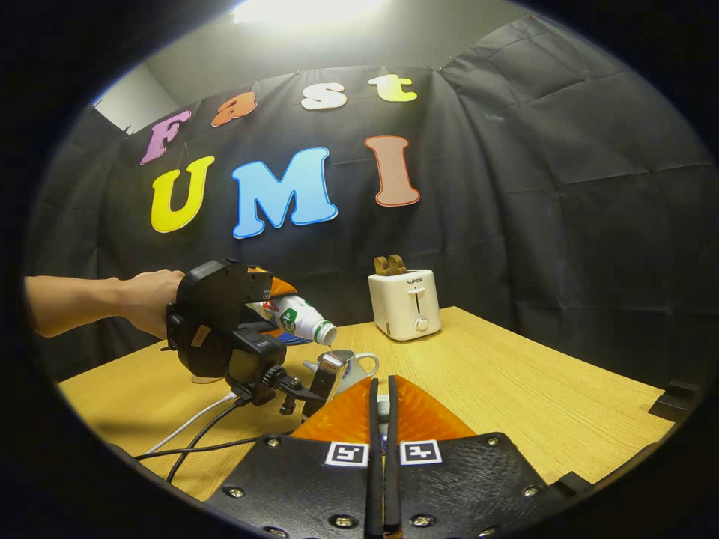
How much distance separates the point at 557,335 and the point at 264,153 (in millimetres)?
1144

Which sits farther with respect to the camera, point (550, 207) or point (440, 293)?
point (440, 293)

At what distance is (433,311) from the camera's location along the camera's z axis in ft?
1.65

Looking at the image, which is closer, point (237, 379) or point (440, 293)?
point (237, 379)

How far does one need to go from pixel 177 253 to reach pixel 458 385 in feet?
3.08

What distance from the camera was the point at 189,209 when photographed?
0.68 m

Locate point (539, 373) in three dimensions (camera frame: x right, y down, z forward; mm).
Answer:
(226, 149, 211)

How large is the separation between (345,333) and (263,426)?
443mm

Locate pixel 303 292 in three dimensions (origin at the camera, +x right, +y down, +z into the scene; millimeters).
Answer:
(-178, 81, 741)

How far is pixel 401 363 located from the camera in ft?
1.25

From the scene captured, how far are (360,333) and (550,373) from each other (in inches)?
19.42

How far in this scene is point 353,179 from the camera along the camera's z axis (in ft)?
2.52

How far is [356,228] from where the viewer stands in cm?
76.1

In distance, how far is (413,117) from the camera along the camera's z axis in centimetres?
80.8

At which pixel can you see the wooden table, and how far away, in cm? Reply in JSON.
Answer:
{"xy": [494, 389], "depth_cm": 21.7}

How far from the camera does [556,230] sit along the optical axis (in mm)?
452

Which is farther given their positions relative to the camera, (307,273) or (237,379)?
(307,273)

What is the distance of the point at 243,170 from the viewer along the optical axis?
2.406 ft
